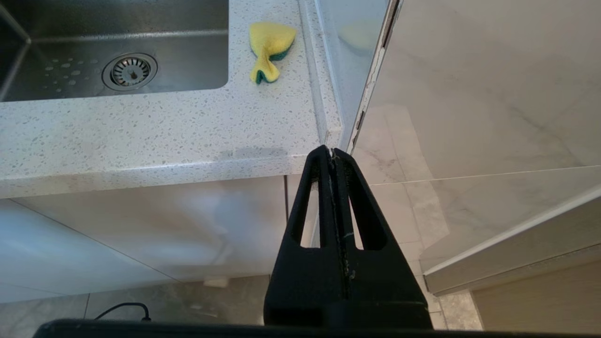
i need the depth for the spot at pixel [454, 60]
I need it in inches.

Maybe 8.2 in.

I'd like to know which is nearer the camera: the sponge at [270, 47] or the spot at pixel [139, 309].

The sponge at [270, 47] is the nearer one.

How much extra depth does the spot at pixel [87, 74] have over the spot at pixel [472, 106] (inches)?

The spot at pixel [87, 74] is 15.4 in farther back.

Which is more close to camera, the spot at pixel [540, 65] or the spot at pixel [410, 182]?

Closer: the spot at pixel [540, 65]

